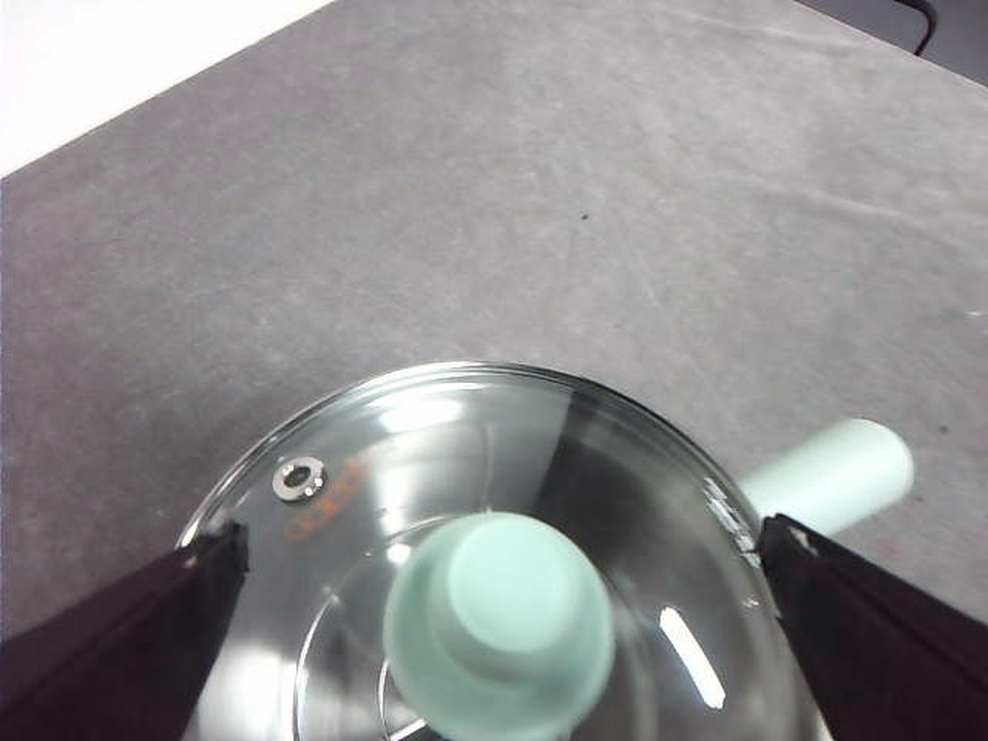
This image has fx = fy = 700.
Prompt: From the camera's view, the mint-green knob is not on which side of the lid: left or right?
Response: left

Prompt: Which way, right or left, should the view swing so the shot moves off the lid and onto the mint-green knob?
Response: right

